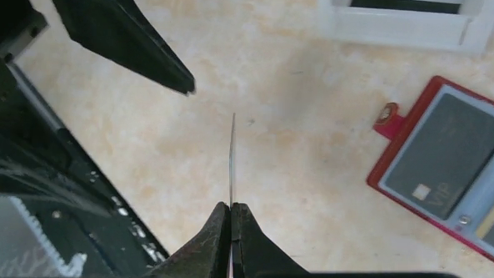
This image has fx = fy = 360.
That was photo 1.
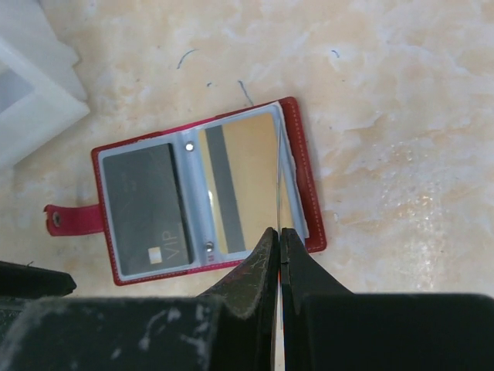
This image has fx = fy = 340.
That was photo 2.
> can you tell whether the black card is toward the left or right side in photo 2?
left
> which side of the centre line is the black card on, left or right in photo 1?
right
